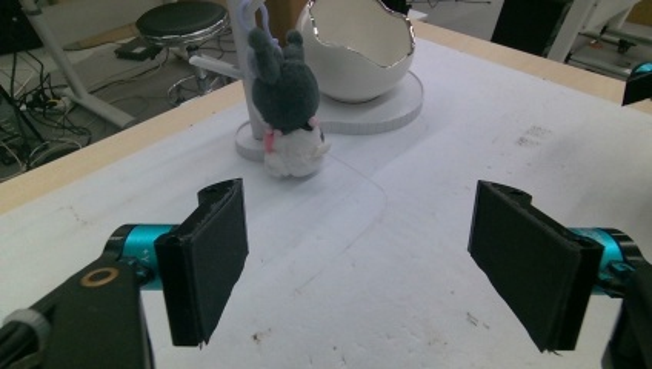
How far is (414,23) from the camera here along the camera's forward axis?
2.113 ft

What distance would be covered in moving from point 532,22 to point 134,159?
206.5cm

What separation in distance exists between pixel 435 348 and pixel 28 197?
15.23 inches

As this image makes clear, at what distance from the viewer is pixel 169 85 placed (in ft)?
5.473

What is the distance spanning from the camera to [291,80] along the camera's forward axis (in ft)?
0.885

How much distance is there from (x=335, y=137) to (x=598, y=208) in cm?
25.4

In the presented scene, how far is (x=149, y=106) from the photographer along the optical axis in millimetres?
1537

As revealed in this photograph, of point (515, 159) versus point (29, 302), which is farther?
point (515, 159)

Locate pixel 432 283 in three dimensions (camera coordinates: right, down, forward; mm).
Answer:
(78, 73, 245)

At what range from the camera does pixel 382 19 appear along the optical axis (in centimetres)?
39.4

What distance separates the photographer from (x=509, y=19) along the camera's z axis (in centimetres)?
180.4

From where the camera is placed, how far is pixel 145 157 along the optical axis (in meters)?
0.344

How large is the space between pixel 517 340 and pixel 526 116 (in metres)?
0.279

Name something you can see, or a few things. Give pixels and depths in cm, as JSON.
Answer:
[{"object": "plush toy", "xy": [288, 108], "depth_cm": 27.5}]

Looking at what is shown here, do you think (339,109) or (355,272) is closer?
(355,272)

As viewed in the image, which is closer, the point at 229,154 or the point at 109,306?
the point at 109,306

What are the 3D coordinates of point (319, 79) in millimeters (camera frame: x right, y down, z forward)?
(-8, -112, 355)

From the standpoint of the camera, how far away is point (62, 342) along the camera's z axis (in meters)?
0.047
